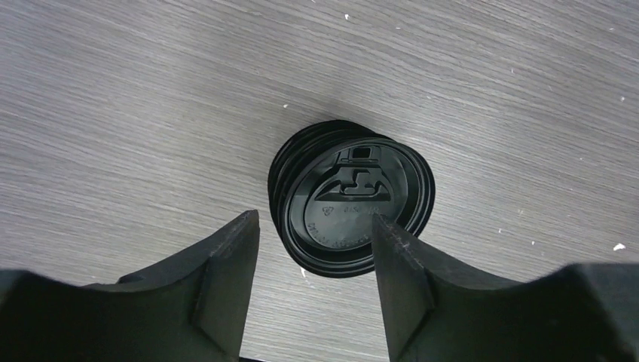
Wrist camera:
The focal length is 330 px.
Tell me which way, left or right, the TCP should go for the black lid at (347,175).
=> Right, no doubt.
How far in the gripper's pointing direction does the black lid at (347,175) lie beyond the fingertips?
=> Approx. 3.9 cm.
